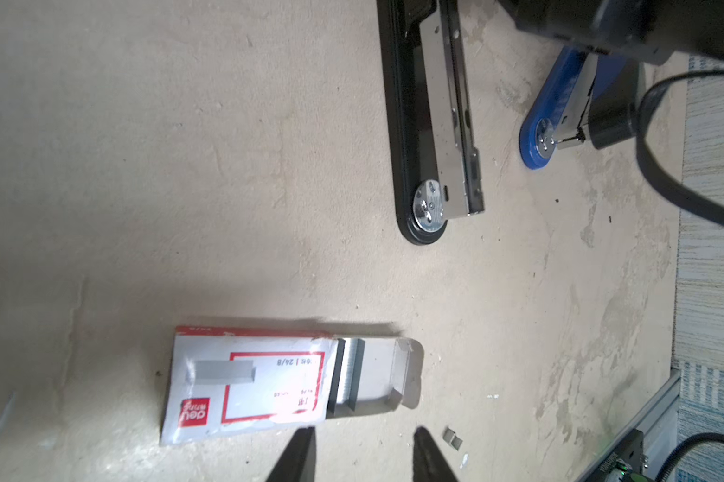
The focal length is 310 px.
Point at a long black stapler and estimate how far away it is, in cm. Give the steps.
Pixel: (436, 174)
Opposite edges: (388, 123), (469, 114)
Span in the image = √((469 - 388)² + (123 - 114)²) = 81 px
True span ≈ 4.4 cm
Depth = focal length × true span / span in the image = 310 × 4.4 / 81 = 16.8 cm
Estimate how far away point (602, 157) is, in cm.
32.3
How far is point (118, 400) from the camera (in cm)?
11.6
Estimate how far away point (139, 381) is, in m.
0.120
